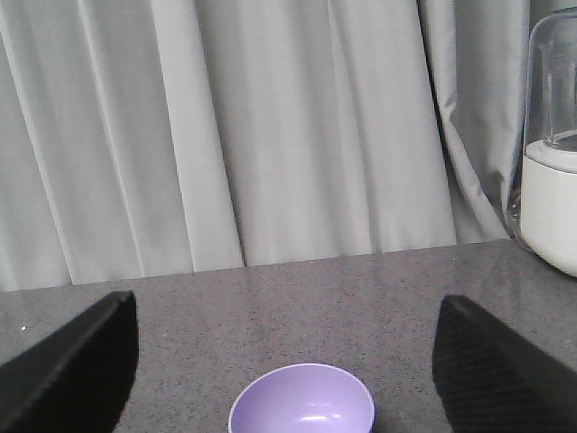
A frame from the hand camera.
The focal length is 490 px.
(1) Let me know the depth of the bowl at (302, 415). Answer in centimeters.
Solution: 51.0 centimeters
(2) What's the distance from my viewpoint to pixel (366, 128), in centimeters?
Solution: 84.1 centimeters
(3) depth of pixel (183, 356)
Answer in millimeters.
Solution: 677 millimeters
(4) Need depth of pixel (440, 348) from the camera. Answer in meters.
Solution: 0.117 meters
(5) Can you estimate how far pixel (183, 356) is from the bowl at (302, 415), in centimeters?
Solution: 22.8 centimeters
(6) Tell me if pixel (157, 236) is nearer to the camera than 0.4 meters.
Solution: no
